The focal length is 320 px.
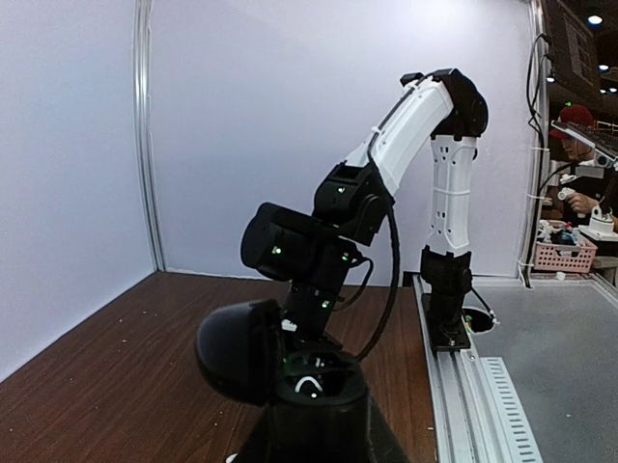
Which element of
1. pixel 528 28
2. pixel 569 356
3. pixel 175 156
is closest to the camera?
pixel 569 356

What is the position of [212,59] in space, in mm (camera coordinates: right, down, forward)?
(-272, -473, 726)

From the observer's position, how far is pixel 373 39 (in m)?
0.643

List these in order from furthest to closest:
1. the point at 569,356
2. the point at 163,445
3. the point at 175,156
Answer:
1. the point at 175,156
2. the point at 569,356
3. the point at 163,445

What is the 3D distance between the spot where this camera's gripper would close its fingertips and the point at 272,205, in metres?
0.249

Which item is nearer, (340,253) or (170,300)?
(340,253)

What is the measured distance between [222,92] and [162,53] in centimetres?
24.8

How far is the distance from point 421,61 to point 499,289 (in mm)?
561

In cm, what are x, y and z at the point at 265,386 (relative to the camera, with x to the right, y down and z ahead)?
(-1.2, 3.2, 6.6)

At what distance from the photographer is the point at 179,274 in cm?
84.4

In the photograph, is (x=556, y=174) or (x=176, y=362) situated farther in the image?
(x=556, y=174)

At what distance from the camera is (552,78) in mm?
451

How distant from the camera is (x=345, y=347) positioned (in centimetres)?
52.6

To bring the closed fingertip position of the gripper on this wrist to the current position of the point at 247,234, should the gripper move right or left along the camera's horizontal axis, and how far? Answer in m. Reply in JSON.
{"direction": "left", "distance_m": 0.076}

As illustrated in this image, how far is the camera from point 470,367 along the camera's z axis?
0.443 metres

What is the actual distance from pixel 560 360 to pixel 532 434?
18.7cm

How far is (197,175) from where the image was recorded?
0.823m

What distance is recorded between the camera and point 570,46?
1.478 feet

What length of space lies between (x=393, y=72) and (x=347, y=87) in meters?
0.113

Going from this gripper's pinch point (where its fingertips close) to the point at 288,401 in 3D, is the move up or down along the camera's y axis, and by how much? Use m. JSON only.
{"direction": "up", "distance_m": 0.021}

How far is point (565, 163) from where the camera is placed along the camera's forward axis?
603mm

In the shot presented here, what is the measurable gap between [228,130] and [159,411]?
0.654 meters

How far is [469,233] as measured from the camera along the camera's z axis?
72.7 cm

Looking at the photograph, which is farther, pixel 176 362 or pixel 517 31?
pixel 517 31

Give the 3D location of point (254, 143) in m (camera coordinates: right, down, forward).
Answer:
(-0.156, -0.242, 0.769)

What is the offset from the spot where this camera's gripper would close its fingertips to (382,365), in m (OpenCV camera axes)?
(0.101, 0.141, 0.385)

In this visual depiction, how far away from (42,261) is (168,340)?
0.331 meters
